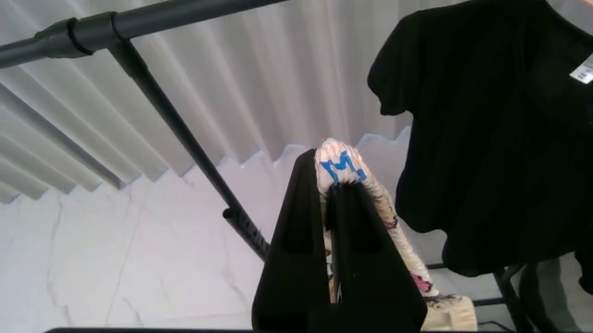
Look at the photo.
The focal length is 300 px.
> From the camera, how far is pixel (495, 178) in millimeters? Just the number.
496
> From the camera, how far is pixel (89, 99) in millimeters? Just the number.
1222
> From the camera, how far is pixel (466, 240) in millimeters? Just the number.
664
> From the camera, how far is pixel (111, 67) in millimeters? Just the number.
1120
> From the camera, how far is pixel (487, 175) in millimeters? Just the number.
505
> From the camera, how far is pixel (145, 16) in millimeters? Just the number.
231
